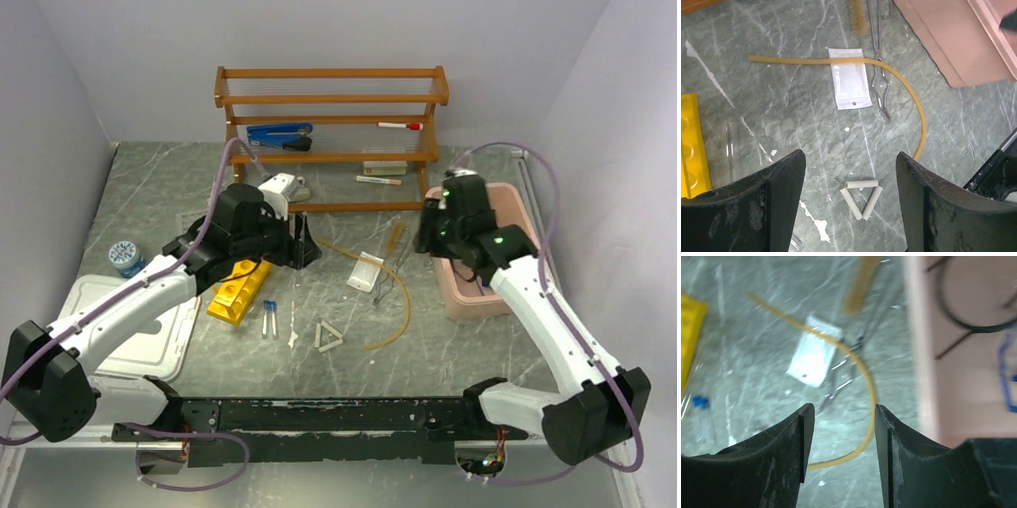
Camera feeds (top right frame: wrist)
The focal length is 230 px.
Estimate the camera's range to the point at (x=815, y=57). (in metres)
0.349

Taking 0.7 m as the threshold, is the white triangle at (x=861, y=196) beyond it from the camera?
no

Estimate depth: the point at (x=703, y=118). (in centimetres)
29.0

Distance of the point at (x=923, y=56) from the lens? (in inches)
16.7

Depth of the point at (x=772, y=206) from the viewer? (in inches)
3.7

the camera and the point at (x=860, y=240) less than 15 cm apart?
no

